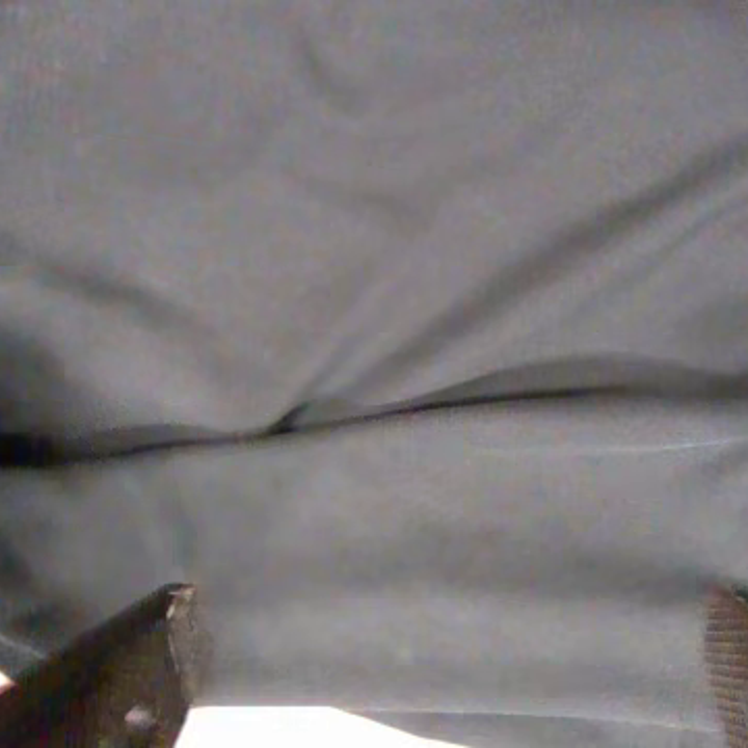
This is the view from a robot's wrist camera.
(1) How far the fingers are from the grey-black fabric seen at 474,323? Reply in plain English.
Solution: 16.6 cm away.
